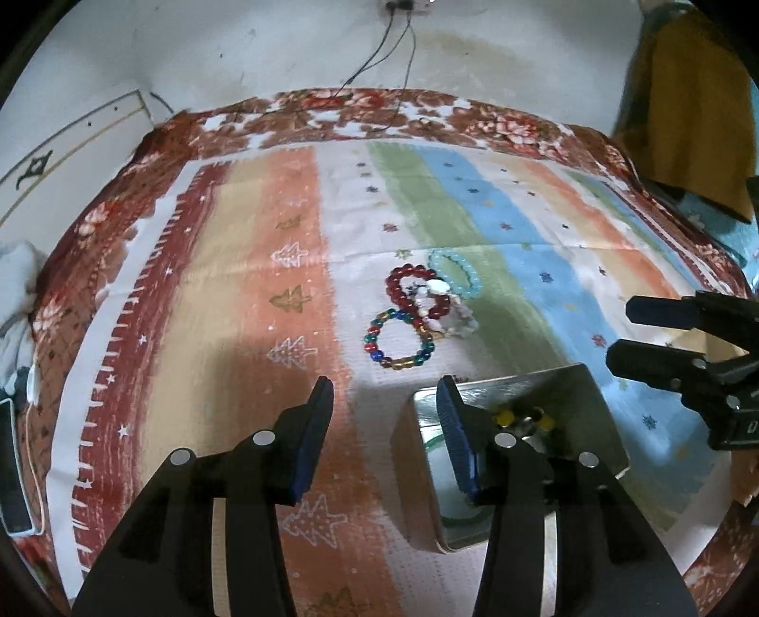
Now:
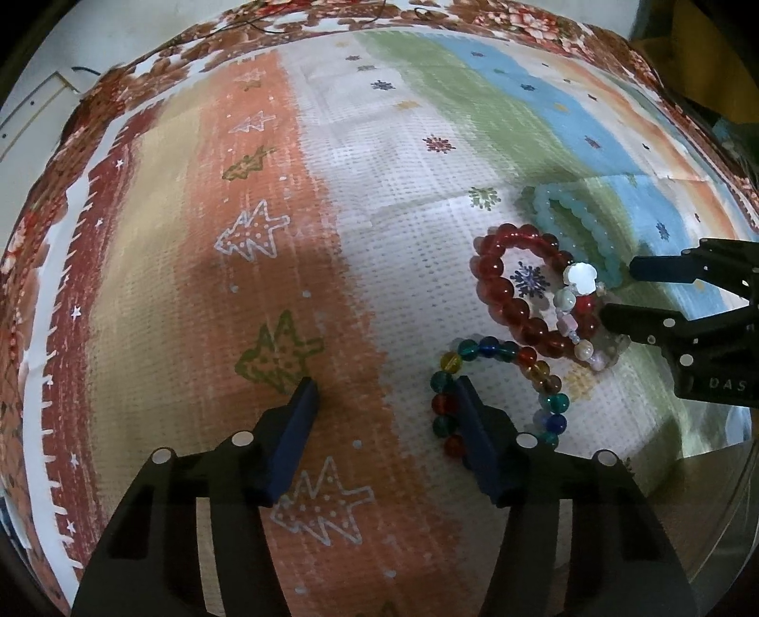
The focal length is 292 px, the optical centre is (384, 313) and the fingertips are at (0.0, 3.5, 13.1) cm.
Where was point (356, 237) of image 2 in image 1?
[336, 263]
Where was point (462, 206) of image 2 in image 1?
[390, 256]
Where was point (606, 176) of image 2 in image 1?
[500, 244]
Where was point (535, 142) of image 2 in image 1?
[454, 227]
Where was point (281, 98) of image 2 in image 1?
[312, 188]
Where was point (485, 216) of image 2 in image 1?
[400, 262]
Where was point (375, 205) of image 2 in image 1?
[348, 252]
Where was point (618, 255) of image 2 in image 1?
[484, 284]
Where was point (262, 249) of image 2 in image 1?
[293, 263]
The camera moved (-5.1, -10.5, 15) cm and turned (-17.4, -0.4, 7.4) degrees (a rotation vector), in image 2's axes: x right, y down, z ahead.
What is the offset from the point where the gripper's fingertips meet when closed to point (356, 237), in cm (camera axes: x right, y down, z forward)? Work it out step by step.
Match in image 1: (336, 263)
Lens distortion: small
With the camera's turn undone = (336, 263) rotated by (17.4, 0.4, -7.4) degrees = (320, 171)
Disparity in y = 171 - 237 = -66 px
Pixels from centre = 171 - 313 = -142 px
Depth = (focal length * move down - pixels from centre * move ahead) / disparity = (292 * (-10.5) - (-142) * 15) / (-66) = (-3066 - (-2130)) / (-66) = -936 / (-66) = 14.2 cm
Right of the camera = (x - centre x) * depth / focal length = (356 - 384) * 14.2 / 292 = -1.4 cm
Down from the camera = (y - centre y) * depth / focal length = (237 - 313) * 14.2 / 292 = -3.7 cm
Offset = (right, down, depth) - fingertips = (-1.4, -3.7, 14.2) - (0.0, 3.5, 13.1) = (-1.4, -7.2, 1.1) cm
Would the fingertips close on that exact spot? no
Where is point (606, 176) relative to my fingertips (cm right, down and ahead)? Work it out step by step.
Match in image 1: (500, 244)
Lens distortion: too large to triangulate
Depth by eye: about 18.1 cm
Right of the camera: about 19.8 cm
Down from the camera: about -12.1 cm
Offset = (right, down, depth) - fingertips = (19.8, -12.1, 18.1) - (0.0, 3.5, 13.1) = (19.8, -15.6, 5.0) cm
Would the fingertips close on that exact spot? no
